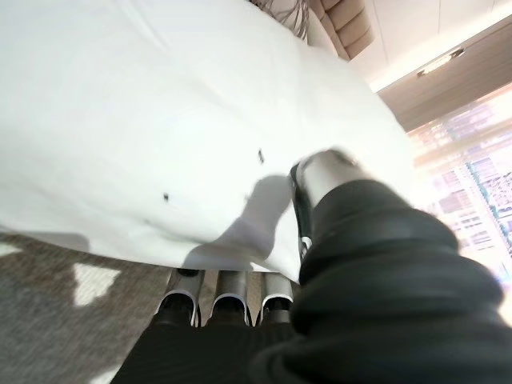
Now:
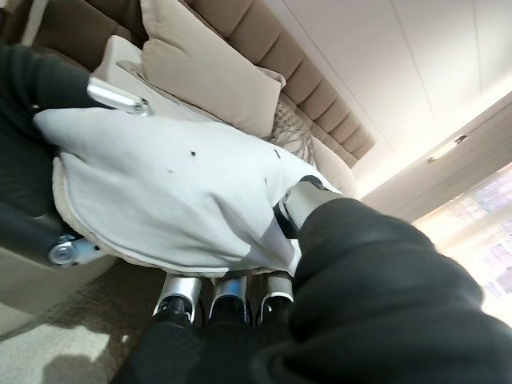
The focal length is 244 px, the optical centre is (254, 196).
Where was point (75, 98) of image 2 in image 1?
out of view
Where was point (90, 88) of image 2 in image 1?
out of view
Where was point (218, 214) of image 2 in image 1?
out of view
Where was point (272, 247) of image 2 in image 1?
moved
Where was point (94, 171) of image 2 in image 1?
out of view
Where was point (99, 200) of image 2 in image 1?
out of view
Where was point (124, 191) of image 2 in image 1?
out of view
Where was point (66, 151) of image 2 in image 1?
out of view
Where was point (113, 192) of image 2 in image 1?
out of view
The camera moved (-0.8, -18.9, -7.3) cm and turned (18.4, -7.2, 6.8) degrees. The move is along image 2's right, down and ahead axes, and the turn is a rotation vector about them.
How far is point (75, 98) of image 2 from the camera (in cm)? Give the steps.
Same point in image 1: out of view, so can't triangulate
Depth by eye ≈ 11.4 cm
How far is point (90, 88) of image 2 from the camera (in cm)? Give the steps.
Same point in image 1: out of view, so can't triangulate
Depth by eye ≈ 11.7 cm
